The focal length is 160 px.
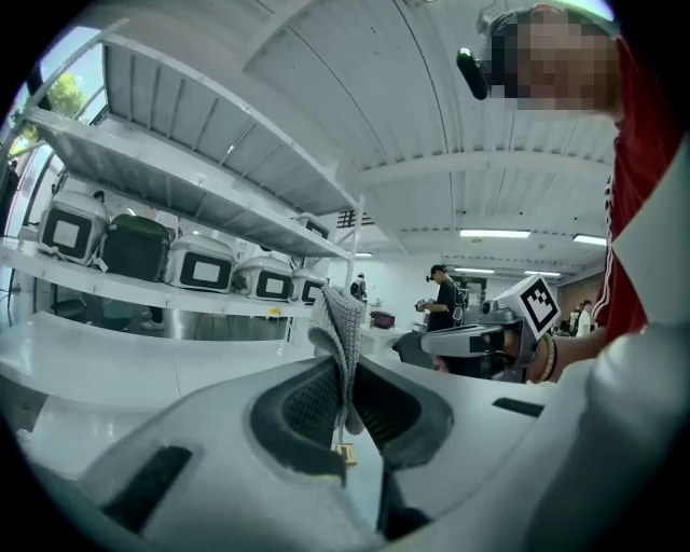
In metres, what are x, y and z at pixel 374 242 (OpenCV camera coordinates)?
(0.878, -0.868, 4.495)

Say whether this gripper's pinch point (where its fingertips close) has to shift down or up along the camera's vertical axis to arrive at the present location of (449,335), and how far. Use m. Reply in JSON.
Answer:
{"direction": "down", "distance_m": 0.022}

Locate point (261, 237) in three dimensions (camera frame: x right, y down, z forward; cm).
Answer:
(-63.0, -27.0, 116.2)

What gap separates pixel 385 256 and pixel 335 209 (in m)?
4.01

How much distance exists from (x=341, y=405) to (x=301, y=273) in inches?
40.80

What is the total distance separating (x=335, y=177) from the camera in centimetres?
174.2

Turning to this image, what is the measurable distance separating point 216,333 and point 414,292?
4.63 metres

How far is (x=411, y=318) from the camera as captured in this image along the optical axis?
4.28 meters

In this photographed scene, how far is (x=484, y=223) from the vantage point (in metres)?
2.54

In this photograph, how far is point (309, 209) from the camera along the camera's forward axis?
149.0 centimetres

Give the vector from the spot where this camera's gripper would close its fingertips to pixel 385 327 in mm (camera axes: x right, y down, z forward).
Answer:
(585, 719, 2088)

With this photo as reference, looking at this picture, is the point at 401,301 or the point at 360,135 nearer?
the point at 360,135

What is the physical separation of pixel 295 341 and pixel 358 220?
1263 mm

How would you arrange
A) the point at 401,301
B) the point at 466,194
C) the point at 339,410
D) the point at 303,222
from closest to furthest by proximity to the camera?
the point at 339,410
the point at 303,222
the point at 466,194
the point at 401,301

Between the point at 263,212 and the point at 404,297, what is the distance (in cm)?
453.8

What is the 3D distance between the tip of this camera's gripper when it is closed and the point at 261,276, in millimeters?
855

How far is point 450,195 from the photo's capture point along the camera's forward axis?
7.194 feet

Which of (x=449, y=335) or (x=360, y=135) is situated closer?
(x=449, y=335)

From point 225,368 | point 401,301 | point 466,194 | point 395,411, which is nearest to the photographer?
point 395,411

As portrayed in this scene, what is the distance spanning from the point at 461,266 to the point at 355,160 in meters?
4.38

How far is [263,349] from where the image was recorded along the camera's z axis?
112.2cm

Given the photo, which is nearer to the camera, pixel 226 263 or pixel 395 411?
pixel 395 411

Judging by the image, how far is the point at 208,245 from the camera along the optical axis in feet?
2.06

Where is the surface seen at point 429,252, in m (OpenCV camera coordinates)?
(2.561, -0.594, 4.495)

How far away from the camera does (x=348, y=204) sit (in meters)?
1.25

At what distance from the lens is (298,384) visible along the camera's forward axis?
0.202ft

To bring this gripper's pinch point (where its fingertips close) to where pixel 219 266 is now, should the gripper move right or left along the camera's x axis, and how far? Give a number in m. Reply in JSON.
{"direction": "left", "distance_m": 0.608}
